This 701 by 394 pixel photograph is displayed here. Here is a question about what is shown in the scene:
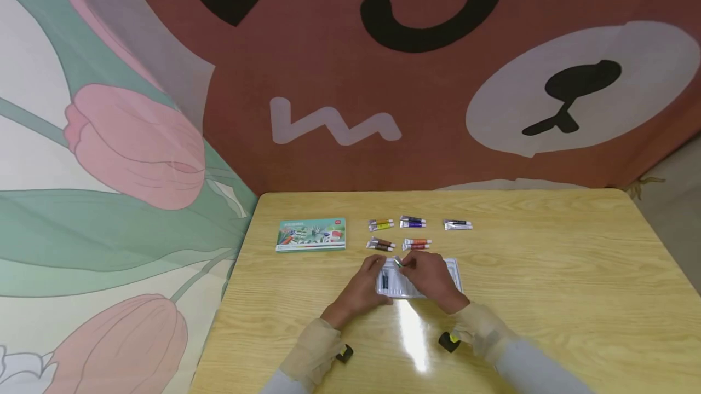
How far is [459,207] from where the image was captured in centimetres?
68.8

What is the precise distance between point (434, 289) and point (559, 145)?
1.425ft

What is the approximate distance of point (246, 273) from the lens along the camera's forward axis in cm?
66.6

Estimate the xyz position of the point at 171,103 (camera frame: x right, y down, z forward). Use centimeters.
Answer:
(-34.3, -20.2, 50.2)

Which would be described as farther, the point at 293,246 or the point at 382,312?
the point at 293,246

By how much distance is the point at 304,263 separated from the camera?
65.5 cm

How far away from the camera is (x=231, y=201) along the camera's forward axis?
0.69 m

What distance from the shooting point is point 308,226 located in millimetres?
701

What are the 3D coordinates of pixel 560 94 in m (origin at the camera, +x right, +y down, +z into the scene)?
(0.366, -0.198, 0.447)

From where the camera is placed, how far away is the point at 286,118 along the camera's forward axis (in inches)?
21.77

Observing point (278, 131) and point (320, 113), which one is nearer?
point (320, 113)

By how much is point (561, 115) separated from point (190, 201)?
76.2 cm

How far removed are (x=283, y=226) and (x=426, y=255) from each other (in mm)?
389

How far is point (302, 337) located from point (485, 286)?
1.308ft

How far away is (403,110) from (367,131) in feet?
0.30

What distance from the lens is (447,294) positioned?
0.44m

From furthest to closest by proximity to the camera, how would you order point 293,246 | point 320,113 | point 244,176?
point 244,176, point 293,246, point 320,113

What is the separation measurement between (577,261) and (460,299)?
35.4cm

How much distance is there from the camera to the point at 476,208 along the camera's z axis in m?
0.68

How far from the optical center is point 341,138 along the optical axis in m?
0.58

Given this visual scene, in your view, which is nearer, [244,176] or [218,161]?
[218,161]

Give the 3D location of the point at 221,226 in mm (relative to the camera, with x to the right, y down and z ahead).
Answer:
(-316, 82, 648)

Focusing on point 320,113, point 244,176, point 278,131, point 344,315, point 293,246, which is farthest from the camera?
point 244,176
